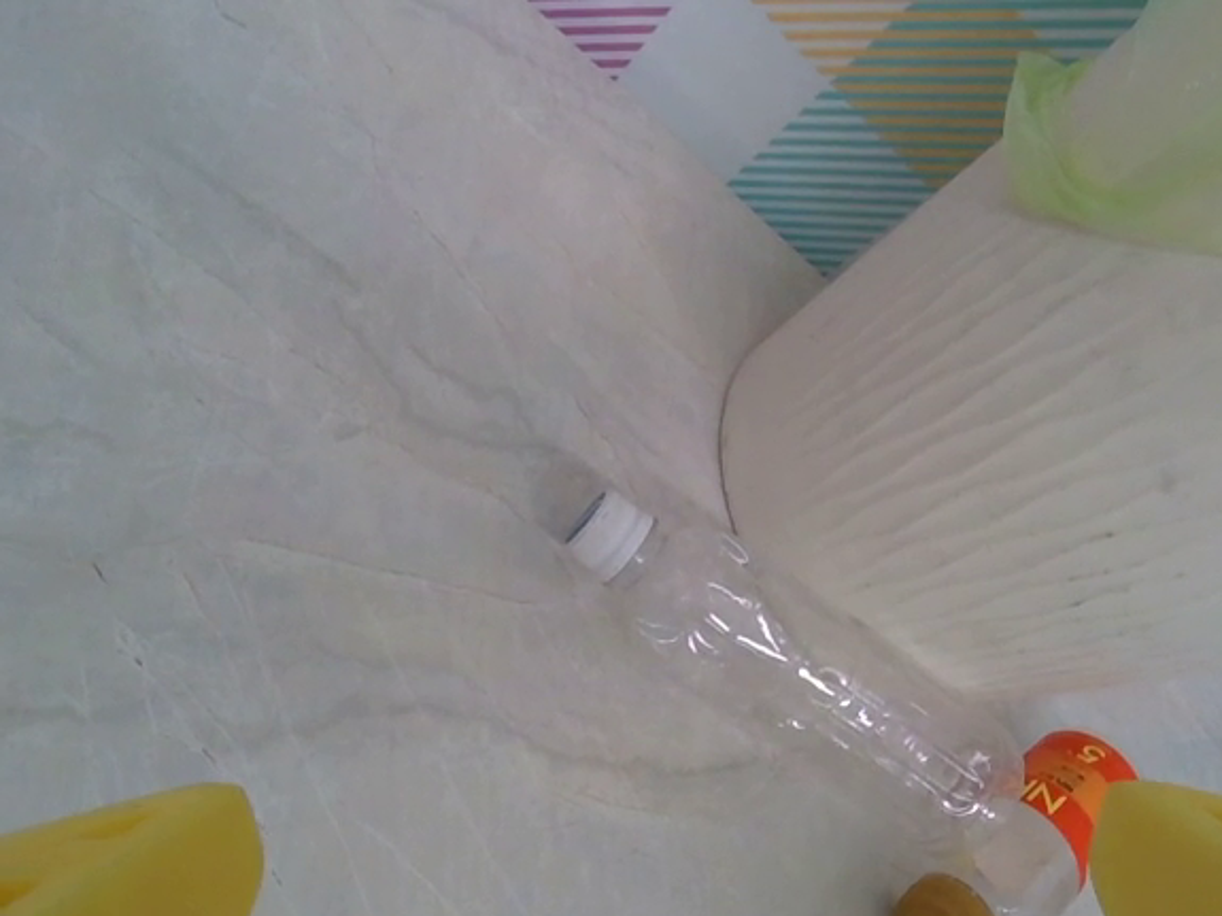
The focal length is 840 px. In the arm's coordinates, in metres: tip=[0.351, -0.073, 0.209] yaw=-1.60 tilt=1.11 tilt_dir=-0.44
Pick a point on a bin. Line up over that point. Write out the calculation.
Bin: at (1063, 447)
Spot straight below the gripper: (231, 912)
Offset right in the picture ≈ 0.178 m
Offset up in the picture ≈ 0.132 m
Picture right, in the arm's axes = (cos(yaw), sin(yaw)) = (cos(-1.60), sin(-1.60)) = (-0.029, -1.000)
Picture up, in the arm's axes = (-sin(yaw), cos(yaw)) = (1.000, -0.029)
Move = offset right · picture right + offset up · picture up = 0.178 · (-0.029, -1.000) + 0.132 · (1.000, -0.029) = (0.127, -0.182) m
New position = tip + move = (0.351, -0.073) + (0.127, -0.182) = (0.478, -0.255) m
Length of the move = √(0.127² + (-0.182)²) = 0.222 m
Lined up already (within 0.02 m)? 0.222 ≥ 0.02, so no
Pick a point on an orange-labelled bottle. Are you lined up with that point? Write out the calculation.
Orange-labelled bottle: at (1057, 804)
Spot straight below the gripper: (231, 912)
Offset right in the picture ≈ 0.327 m
Offset up in the picture ≈ 0.052 m
Picture right, in the arm's axes = (cos(yaw), sin(yaw)) = (cos(-1.60), sin(-1.60)) = (-0.029, -1.000)
Picture up, in the arm's axes = (-sin(yaw), cos(yaw)) = (1.000, -0.029)
Move = offset right · picture right + offset up · picture up = 0.327 · (-0.029, -1.000) + 0.052 · (1.000, -0.029) = (0.043, -0.329) m
New position = tip + move = (0.351, -0.073) + (0.043, -0.329) = (0.394, -0.402) m
Length of the move = √(0.043² + (-0.329)²) = 0.332 m
Lined up (within 0.02 m)? 0.332 ≥ 0.02, so no
